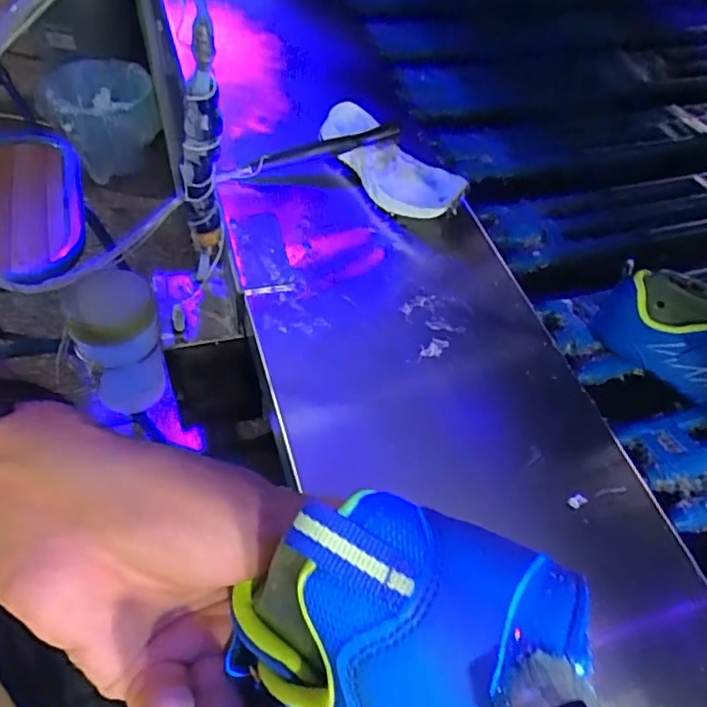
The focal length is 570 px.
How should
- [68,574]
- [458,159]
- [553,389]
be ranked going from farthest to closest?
1. [458,159]
2. [553,389]
3. [68,574]

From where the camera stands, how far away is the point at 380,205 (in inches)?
20.80

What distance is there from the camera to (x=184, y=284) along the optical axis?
530 mm

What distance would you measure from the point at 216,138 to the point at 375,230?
18.0 cm

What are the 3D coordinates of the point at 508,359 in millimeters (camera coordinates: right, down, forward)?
(125, 5, 459)

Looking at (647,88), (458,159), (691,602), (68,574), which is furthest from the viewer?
(647,88)

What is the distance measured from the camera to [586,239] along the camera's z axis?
617 millimetres

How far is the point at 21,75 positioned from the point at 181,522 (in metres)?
1.613

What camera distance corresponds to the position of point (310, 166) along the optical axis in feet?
1.807

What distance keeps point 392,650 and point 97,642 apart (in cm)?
11.2

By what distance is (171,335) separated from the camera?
496 mm

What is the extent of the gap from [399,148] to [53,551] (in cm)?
48.8

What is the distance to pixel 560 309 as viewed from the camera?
21.32 inches

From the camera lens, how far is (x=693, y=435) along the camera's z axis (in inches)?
18.90

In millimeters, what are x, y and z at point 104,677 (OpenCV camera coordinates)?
(-84, 109, 192)

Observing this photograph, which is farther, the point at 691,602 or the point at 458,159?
the point at 458,159

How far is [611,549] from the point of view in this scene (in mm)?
380

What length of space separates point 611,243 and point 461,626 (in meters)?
0.575

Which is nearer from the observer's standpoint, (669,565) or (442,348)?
(669,565)

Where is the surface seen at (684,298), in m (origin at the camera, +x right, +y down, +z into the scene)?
(0.267, -0.044, 0.461)

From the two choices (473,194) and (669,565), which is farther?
(473,194)

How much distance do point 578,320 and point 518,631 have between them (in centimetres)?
45.4

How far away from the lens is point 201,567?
18.1 centimetres
